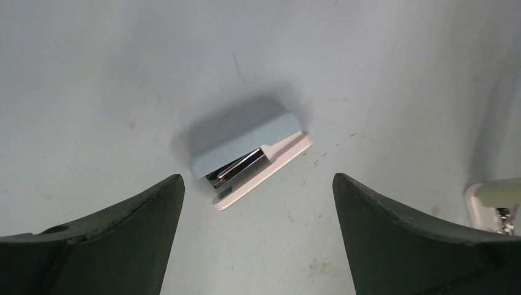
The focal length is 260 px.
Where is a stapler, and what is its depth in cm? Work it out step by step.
Position in the image: (265, 137)
Endpoints: (199, 178), (289, 112)
Apparent size = √((289 - 199)² + (178 - 112)²) = 112 px
Actual size ≈ 9.3 cm
Distance from the camera = focal length · actual size / apparent size = 260 · 9.3 / 112 = 21.6 cm
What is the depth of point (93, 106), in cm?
21.9
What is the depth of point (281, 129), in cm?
22.2
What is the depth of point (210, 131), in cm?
23.9
